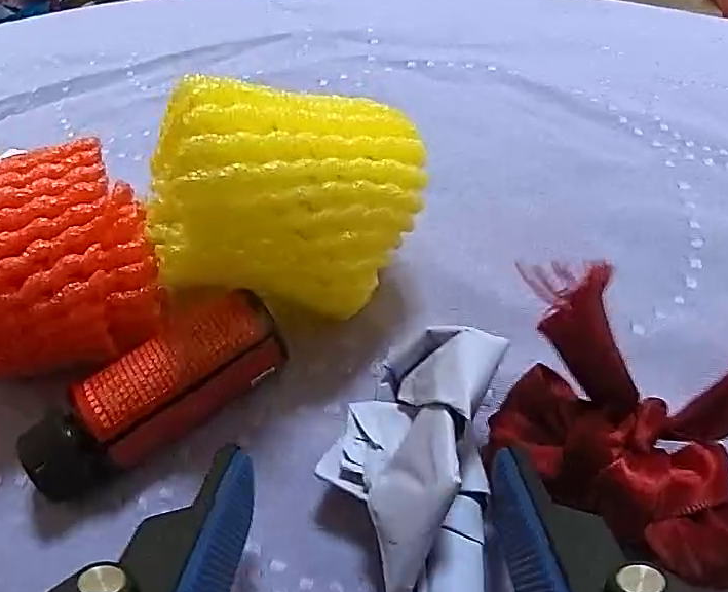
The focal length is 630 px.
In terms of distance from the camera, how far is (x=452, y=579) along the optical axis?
109 mm

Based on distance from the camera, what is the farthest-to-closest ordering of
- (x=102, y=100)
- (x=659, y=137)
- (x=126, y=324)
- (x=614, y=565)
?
(x=102, y=100)
(x=659, y=137)
(x=126, y=324)
(x=614, y=565)

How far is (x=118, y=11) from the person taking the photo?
359mm

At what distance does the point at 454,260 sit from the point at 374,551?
0.282 ft

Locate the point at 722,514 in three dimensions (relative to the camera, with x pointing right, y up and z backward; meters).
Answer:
(0.068, -0.042, -0.102)

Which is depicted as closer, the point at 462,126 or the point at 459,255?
the point at 459,255

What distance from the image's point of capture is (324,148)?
13.8 centimetres

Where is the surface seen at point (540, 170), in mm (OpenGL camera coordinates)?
(58, 41, -200)

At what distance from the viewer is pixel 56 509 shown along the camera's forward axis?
0.463ft

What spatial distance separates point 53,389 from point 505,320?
0.128 meters

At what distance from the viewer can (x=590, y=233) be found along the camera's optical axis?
17.9cm

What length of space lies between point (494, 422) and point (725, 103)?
0.177m

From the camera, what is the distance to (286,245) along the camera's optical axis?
0.449ft

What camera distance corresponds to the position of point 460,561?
0.365 feet

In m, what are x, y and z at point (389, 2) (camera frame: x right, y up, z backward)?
(0.013, 0.152, -0.303)

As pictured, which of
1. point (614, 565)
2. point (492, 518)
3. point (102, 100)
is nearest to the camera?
point (614, 565)

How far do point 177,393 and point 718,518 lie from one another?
0.119m

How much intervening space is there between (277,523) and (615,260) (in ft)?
0.379

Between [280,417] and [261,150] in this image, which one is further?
[280,417]

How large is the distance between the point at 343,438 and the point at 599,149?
13.7 centimetres

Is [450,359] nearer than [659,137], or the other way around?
[450,359]

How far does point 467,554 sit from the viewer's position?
112 mm

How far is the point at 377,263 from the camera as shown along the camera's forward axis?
0.152 metres
